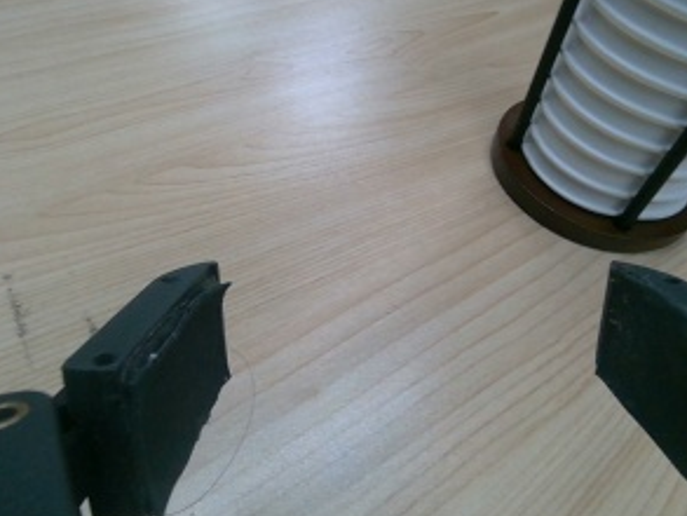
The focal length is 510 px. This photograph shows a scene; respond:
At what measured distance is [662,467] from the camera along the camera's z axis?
0.171 meters

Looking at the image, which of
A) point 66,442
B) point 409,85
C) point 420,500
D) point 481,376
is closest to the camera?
point 66,442

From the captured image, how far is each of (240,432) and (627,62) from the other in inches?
7.51

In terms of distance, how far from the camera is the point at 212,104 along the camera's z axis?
26.8 centimetres

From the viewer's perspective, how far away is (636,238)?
0.738 ft

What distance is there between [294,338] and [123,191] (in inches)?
4.11

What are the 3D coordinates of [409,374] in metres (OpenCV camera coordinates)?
(0.024, 0.042, 0.184)

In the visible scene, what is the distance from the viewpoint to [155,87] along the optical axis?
27.1cm

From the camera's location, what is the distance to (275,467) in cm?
15.9

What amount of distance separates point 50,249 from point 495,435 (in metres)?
0.182

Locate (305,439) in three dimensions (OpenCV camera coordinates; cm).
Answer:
(-1.2, 5.9, 16.6)

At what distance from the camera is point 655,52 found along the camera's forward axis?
6.97 inches

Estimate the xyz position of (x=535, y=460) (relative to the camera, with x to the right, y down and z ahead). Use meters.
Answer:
(0.065, 0.068, 0.168)

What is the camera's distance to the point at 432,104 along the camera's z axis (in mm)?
289

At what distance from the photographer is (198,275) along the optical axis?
0.296 feet

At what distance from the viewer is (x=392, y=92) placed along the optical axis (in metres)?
0.291

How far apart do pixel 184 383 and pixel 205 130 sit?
0.198 meters

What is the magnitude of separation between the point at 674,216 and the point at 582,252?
4.9cm

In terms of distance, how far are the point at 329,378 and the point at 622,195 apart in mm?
149

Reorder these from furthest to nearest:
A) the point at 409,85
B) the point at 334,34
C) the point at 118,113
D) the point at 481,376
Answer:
1. the point at 334,34
2. the point at 409,85
3. the point at 118,113
4. the point at 481,376

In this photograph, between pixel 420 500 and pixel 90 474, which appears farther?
pixel 420 500

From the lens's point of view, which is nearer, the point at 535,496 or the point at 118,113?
the point at 535,496

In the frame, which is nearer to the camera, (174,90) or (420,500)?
(420,500)
